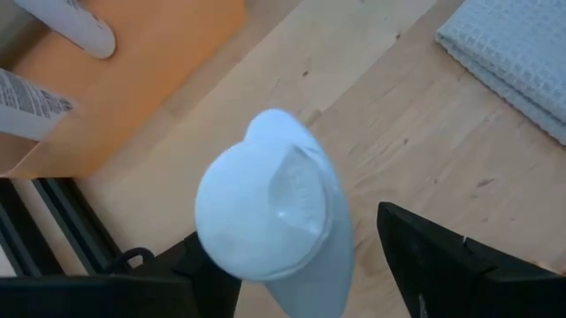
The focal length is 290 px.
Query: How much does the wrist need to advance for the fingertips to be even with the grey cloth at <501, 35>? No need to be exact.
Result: 5 inches
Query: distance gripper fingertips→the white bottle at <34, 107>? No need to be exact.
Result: 10 inches
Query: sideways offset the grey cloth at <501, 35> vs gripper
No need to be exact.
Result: 6 inches right
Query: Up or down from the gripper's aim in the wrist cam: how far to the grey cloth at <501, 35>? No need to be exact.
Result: 3 inches up
